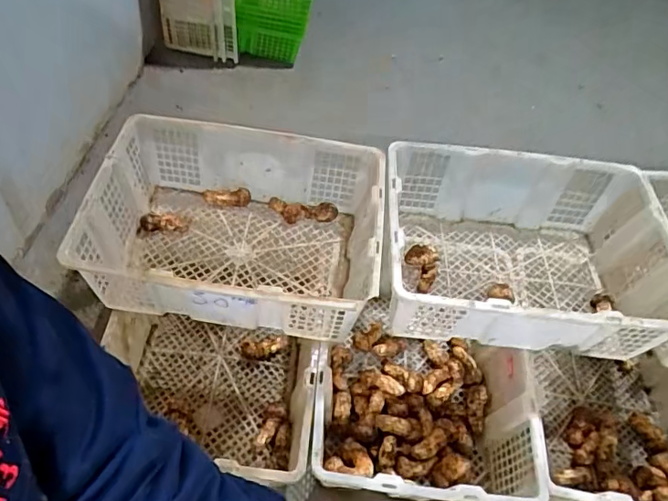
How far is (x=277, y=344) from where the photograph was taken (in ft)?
3.40

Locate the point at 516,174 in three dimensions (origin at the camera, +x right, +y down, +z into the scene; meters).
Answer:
(0.346, -0.145, 0.998)

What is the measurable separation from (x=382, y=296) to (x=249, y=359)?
31.7 centimetres

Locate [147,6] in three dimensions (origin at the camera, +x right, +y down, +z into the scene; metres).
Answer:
(-0.549, -0.717, 1.476)

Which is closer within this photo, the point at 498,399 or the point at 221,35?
the point at 498,399

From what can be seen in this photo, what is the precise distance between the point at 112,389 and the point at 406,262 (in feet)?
2.30

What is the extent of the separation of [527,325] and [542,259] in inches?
10.61

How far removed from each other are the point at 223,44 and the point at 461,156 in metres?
0.82

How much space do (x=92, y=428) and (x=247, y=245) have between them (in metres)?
0.66

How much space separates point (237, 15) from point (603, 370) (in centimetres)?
125.4

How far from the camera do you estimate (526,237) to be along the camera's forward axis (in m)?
1.06

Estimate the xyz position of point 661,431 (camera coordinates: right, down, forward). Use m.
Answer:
(0.610, 0.338, 0.997)

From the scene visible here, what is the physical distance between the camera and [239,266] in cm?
94.1

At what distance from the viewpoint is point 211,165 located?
0.98 metres

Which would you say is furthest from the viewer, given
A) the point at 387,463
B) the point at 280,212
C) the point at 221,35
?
the point at 221,35

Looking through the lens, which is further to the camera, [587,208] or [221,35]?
[221,35]

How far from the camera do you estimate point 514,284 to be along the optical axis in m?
0.98

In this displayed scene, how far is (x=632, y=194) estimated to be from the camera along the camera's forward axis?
38.02 inches

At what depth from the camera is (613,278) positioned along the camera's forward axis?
3.327 ft

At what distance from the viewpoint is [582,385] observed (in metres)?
1.08

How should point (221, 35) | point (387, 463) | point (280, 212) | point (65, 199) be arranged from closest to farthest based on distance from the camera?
point (387, 463) → point (280, 212) → point (65, 199) → point (221, 35)

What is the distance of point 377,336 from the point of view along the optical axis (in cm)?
105.8

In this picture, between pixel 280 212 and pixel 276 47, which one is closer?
pixel 280 212
